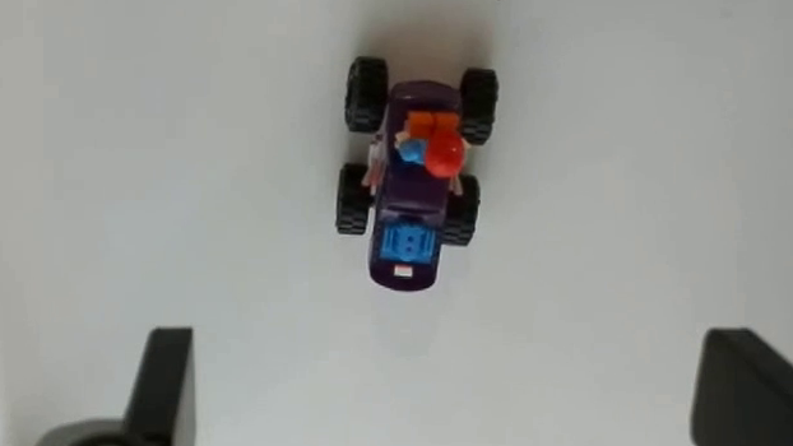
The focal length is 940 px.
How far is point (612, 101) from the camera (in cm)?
35.0
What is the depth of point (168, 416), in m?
0.127
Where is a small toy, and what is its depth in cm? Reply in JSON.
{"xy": [429, 119], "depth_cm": 30.8}
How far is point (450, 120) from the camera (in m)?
0.309
